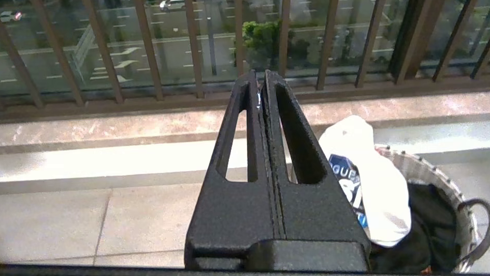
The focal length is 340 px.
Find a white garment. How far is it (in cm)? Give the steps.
Pixel: (347, 139)
Endpoints: (340, 120), (402, 237)
Size in pixels = √((402 - 340)² + (237 - 120)²) = 132 px
Real size ≈ 28.8 cm
Depth = focal length · real size / size in pixels = 340 · 28.8 / 132 = 74.2 cm
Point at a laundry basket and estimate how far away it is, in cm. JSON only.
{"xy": [419, 171], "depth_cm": 85.6}
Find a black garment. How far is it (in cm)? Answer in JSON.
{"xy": [428, 248], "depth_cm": 71.2}
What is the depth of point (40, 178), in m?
1.182
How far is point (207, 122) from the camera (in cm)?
107.1
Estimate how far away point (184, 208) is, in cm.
116.0
